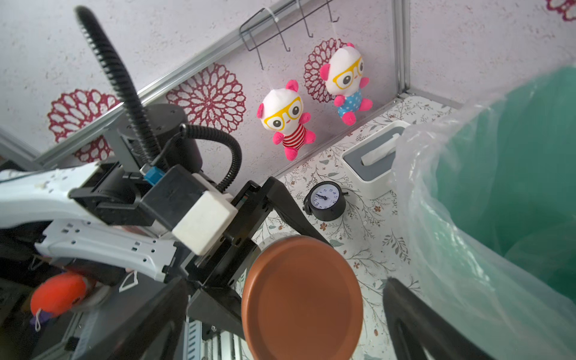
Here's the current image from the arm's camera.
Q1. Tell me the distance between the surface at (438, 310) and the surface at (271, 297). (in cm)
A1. 14.3 cm

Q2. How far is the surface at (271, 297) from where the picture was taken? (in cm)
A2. 13.1 cm

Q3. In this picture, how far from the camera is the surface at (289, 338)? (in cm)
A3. 12.9 cm

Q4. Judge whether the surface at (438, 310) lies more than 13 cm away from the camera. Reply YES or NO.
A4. YES

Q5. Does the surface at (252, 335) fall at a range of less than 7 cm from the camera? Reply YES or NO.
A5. NO

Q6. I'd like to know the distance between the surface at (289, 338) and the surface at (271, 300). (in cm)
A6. 2.5 cm

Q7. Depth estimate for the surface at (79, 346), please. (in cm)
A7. 56.6 cm

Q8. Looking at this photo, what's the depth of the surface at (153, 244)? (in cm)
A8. 38.0 cm

